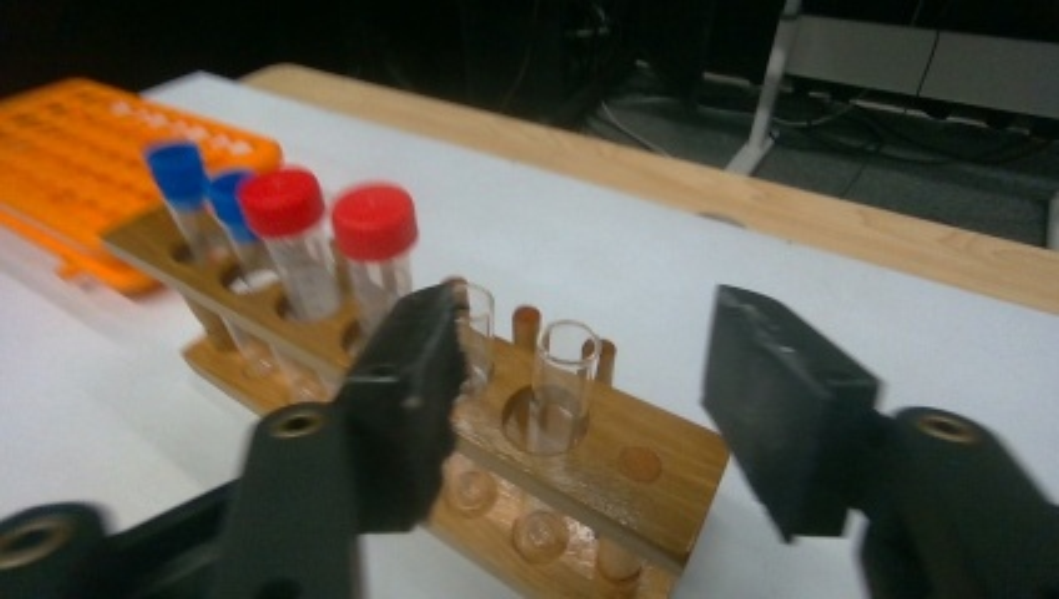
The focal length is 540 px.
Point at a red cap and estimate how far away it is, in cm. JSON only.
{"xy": [373, 215], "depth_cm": 13.2}
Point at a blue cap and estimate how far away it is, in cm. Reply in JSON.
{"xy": [173, 158], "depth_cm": 17.1}
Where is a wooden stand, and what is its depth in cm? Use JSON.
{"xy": [630, 485], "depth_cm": 12.7}
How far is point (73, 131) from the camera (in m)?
0.370
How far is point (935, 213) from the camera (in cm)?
138.7
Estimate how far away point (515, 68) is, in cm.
151.3
